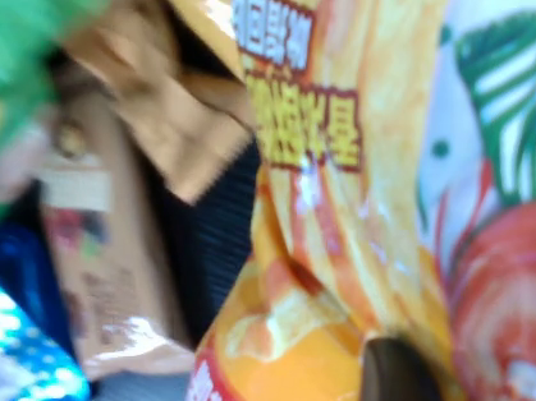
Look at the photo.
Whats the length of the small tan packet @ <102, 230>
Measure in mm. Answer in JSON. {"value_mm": 116}
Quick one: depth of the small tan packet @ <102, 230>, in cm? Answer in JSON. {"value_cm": 32.4}
